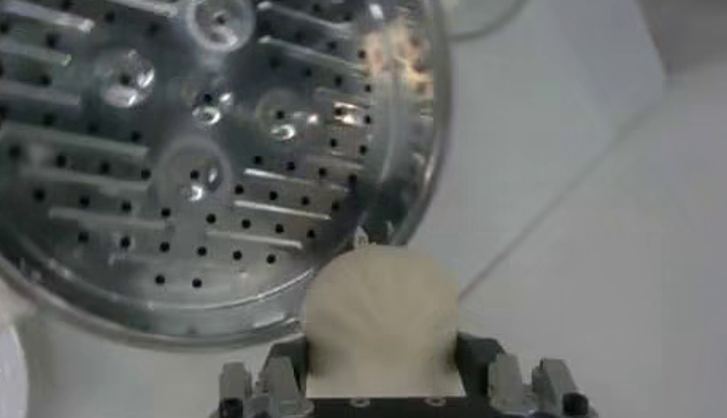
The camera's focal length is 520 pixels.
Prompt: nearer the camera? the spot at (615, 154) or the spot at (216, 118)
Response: spot at (216, 118)

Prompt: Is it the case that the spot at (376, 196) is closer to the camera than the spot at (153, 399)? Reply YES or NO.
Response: YES

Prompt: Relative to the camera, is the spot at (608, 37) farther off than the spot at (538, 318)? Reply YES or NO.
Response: YES

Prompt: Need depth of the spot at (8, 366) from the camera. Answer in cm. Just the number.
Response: 42.7

